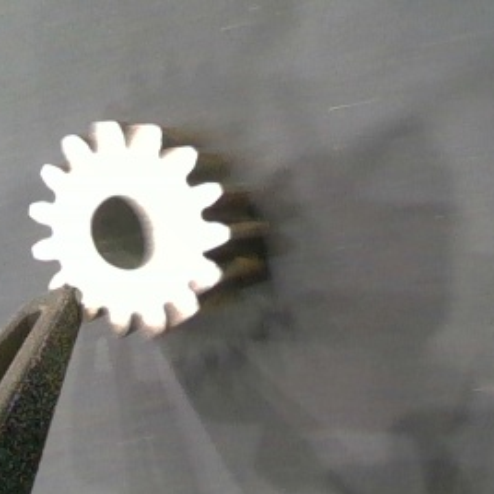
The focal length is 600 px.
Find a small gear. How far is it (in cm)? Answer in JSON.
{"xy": [135, 172], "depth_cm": 11.4}
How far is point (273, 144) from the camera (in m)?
0.131
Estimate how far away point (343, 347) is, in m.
0.139
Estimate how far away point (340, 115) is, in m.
0.129
